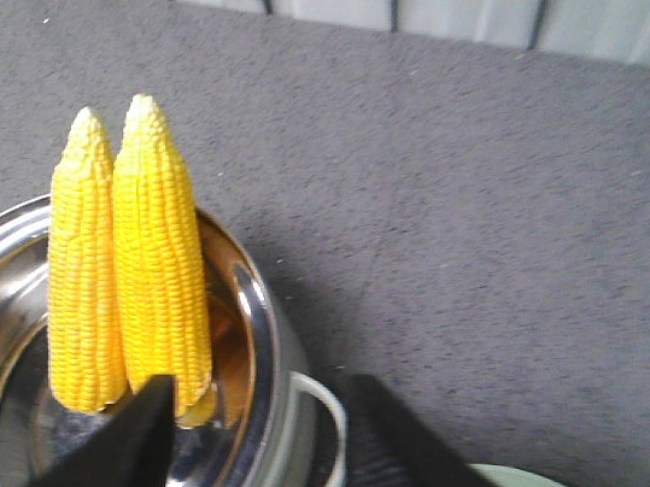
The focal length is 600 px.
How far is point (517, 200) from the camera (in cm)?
46.4
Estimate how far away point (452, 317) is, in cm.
43.0
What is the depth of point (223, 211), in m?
0.510
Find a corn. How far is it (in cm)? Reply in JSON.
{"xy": [88, 379], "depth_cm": 35.3}
